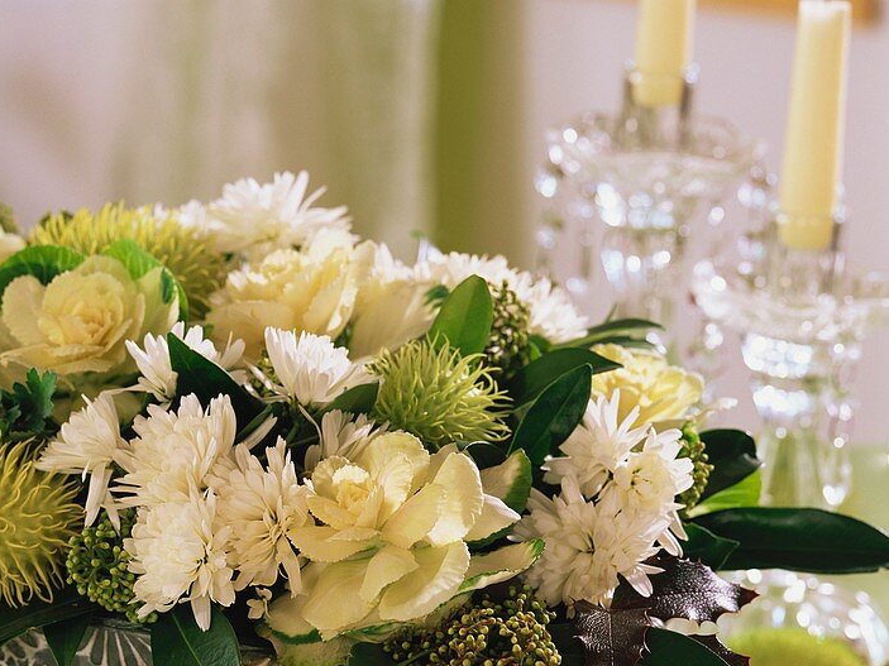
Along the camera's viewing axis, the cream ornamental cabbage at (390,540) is 76.0 cm out.
